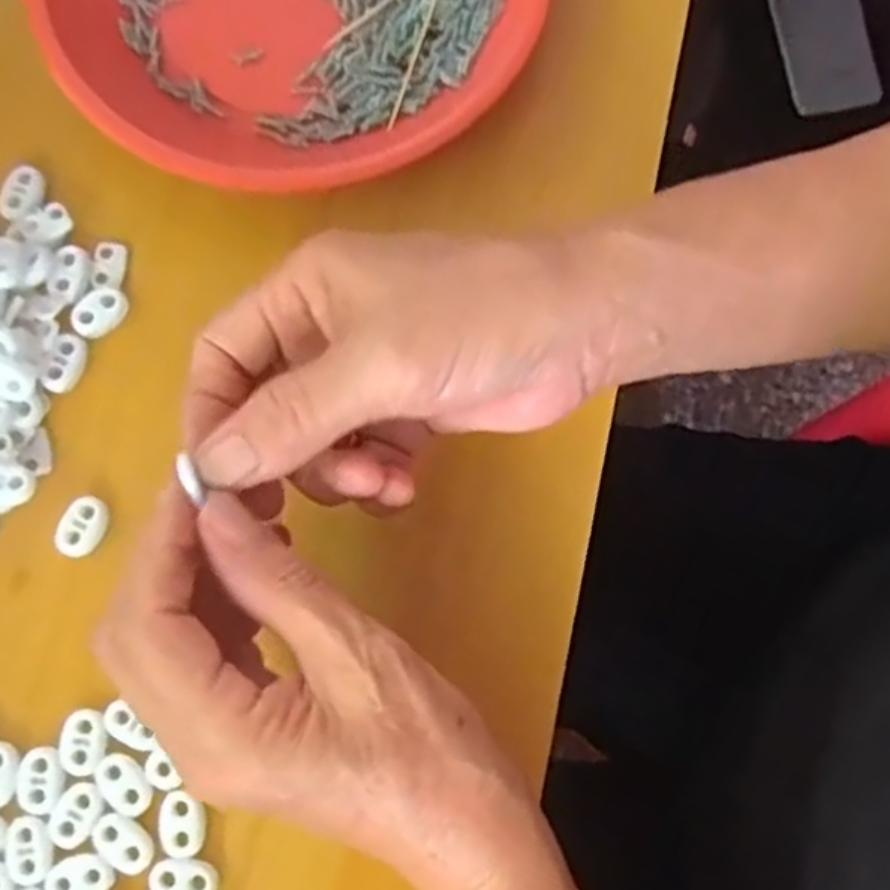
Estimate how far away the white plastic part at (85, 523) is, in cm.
33.5
